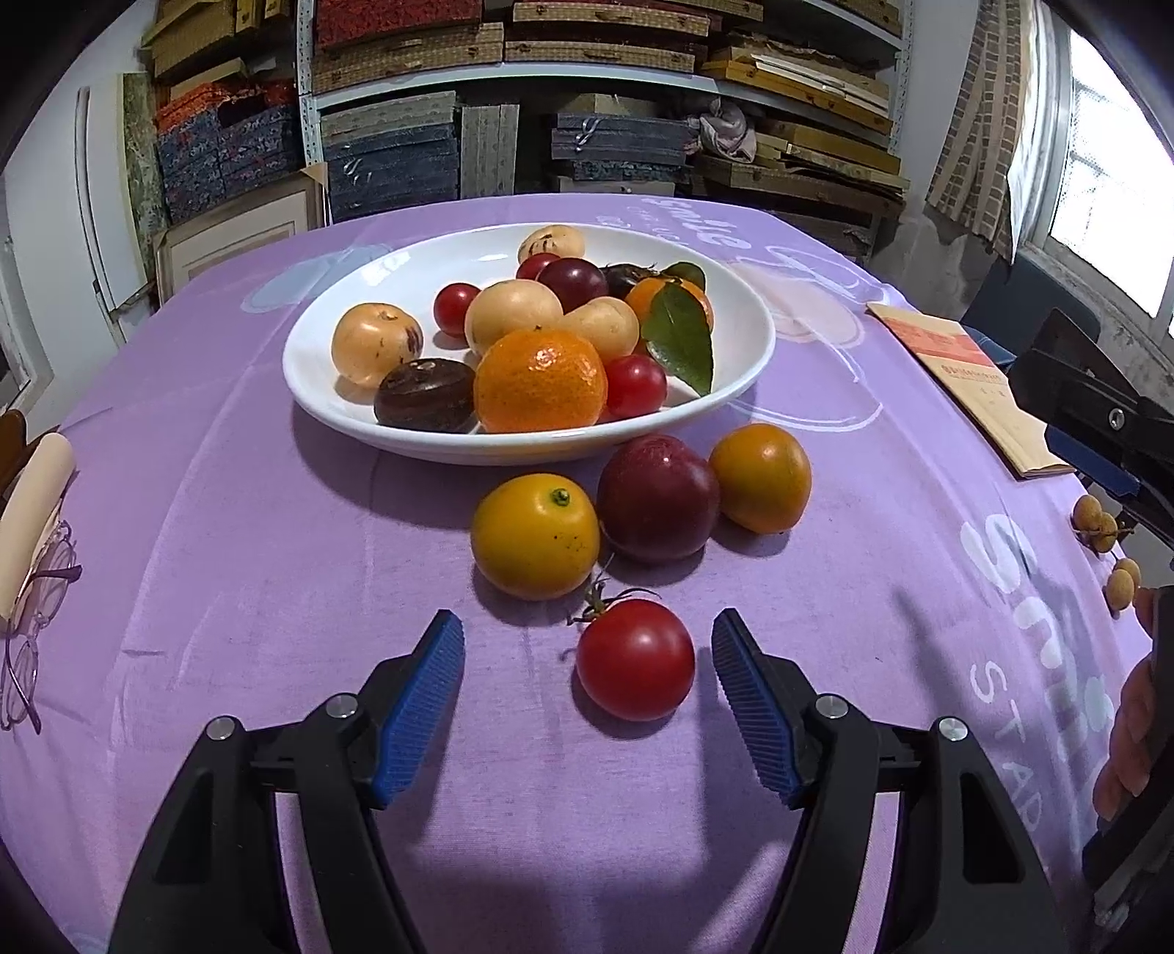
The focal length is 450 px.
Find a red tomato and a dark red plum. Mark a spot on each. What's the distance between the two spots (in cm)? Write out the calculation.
Red tomato: at (635, 658), depth ≈ 10.3 cm
Dark red plum: at (656, 497), depth ≈ 13.0 cm
Difference in the image plane ≈ 3.9 cm
Depth difference = 13.0 − 10.3 = 2.7 cm
Total distance = √(difference in the image plane² + depth difference²) = √(3.9² + 2.7²) = 4.7 cm
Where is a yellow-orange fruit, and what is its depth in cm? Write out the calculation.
Position in the image: (534, 536)
Opposite edges: (472, 550), (598, 525)
Size in pixels = √((598 − 472)² + (550 − 525)²) = 128 px
Actual size ≈ 3.7 cm
Depth = focal length × actual size ÷ size in pixels = 450 × 3.7 ÷ 128 = 13.0 cm
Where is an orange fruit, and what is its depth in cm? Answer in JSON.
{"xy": [760, 478], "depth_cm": 14.3}
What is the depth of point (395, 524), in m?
0.156
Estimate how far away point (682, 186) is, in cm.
114.7
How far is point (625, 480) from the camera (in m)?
0.132
